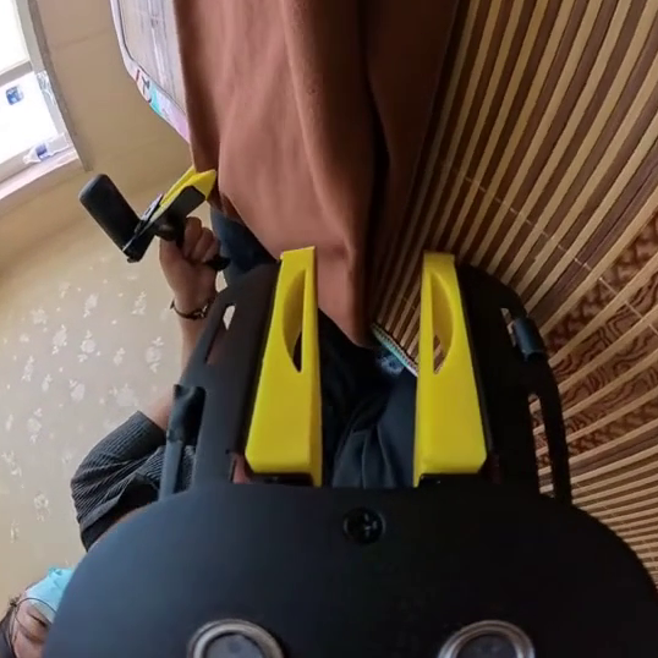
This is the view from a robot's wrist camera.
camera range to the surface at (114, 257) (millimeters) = 1356
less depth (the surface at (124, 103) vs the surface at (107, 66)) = surface at (107, 66)
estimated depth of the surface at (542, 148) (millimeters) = 87
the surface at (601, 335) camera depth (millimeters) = 104
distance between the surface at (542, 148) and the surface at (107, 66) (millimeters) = 1678
